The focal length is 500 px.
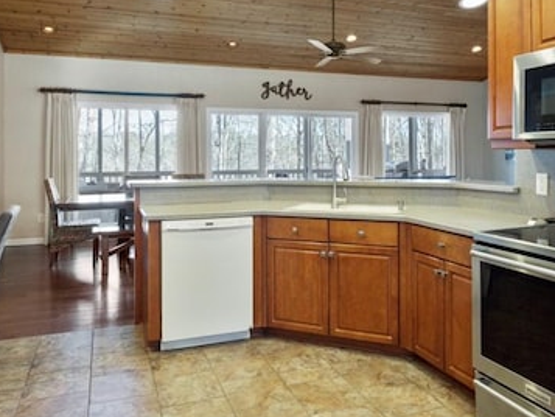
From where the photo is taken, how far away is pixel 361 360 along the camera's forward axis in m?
3.14

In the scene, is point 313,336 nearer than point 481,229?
No

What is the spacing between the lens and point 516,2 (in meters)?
2.42

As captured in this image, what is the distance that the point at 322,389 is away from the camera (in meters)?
2.77

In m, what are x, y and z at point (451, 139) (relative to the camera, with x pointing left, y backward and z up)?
(-3.21, -9.08, 1.28)

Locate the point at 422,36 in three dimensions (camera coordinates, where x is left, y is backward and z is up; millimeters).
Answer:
(-2119, -7118, 2517)

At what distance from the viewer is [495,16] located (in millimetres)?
2565

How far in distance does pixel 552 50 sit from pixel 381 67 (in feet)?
20.7

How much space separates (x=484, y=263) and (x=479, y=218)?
2.11ft

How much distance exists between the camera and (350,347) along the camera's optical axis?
10.8ft

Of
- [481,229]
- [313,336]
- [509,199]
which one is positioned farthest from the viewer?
[313,336]

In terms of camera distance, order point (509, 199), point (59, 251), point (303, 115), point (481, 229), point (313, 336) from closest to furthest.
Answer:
point (481, 229), point (509, 199), point (313, 336), point (59, 251), point (303, 115)

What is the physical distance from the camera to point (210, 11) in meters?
6.04

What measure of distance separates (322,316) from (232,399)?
86 cm

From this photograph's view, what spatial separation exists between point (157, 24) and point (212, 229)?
4.00m

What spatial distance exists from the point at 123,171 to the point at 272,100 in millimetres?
2561

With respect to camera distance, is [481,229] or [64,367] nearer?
[481,229]

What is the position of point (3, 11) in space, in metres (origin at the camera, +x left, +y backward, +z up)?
(3.14, -5.73, 2.27)

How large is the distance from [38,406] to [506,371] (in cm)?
224

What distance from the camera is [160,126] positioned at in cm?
762

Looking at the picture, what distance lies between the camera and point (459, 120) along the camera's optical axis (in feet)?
29.7

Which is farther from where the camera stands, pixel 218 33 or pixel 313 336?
pixel 218 33

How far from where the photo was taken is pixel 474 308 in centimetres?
237
